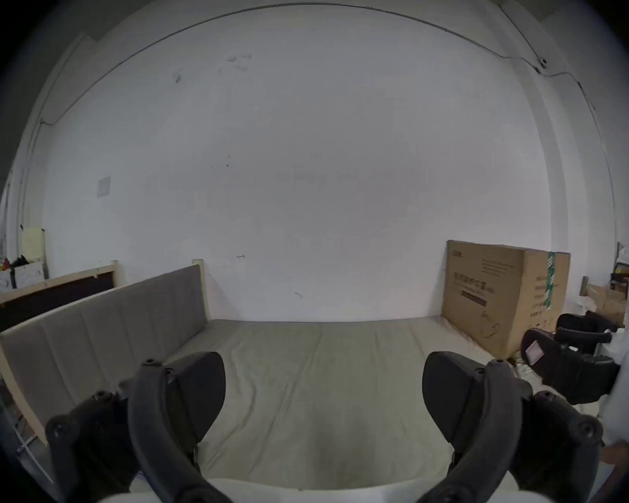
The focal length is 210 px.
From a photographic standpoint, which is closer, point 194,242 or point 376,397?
point 376,397

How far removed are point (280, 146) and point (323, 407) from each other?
123.9 centimetres

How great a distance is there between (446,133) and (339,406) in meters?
1.556

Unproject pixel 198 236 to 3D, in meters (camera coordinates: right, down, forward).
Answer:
(-0.710, -0.101, 1.147)

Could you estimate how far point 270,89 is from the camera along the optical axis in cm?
105.0

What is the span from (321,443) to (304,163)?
3.991 ft

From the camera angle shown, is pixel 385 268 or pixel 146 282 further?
pixel 385 268

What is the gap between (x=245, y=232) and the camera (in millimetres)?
1139

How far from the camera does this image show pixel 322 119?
1.062 m

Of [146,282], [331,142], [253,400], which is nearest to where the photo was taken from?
[253,400]

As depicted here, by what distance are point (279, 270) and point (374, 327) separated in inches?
24.62

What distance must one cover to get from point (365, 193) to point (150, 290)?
1149mm

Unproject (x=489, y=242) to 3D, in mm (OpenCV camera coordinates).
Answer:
(1182, -80, 1078)

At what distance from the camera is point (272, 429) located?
16.23 inches

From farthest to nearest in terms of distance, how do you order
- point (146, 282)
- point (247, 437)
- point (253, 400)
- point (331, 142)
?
point (331, 142) → point (146, 282) → point (253, 400) → point (247, 437)

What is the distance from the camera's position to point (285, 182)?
1.108 m

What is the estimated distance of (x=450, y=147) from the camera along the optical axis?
1032 millimetres

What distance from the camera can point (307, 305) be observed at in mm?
1168

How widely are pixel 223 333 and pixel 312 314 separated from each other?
20.45 inches

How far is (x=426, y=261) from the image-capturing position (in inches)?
44.34

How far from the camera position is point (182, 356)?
72.6cm

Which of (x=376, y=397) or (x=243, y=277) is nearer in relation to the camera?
(x=376, y=397)

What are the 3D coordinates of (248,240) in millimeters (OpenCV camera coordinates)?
(-378, -65, 1143)
